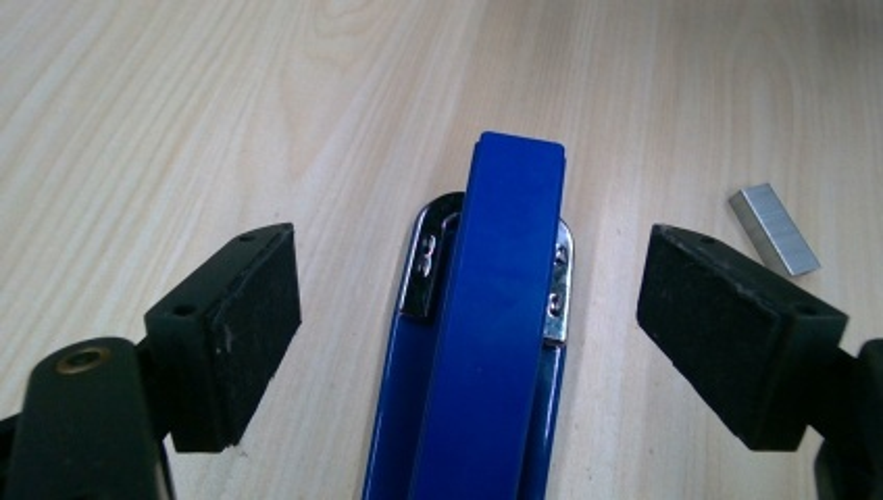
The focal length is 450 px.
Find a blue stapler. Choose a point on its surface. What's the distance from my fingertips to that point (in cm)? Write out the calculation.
Where the fingertips would meet: pixel (481, 258), depth ≈ 11.2 cm
Blue stapler: pixel (473, 369), depth ≈ 10.3 cm
Ahead = object depth - fingertip depth = 10.3 - 11.2 = -0.9 cm
Right of the fingertips ≈ -0.3 cm
Down from the fingertips ≈ 2.5 cm
Straight-line distance = √(ahead² + right² + down²) = √((-0.9)² + (-0.3)² + 2.5²) = 2.7 cm
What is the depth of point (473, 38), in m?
0.208
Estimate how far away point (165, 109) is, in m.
0.190
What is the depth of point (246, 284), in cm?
7.7
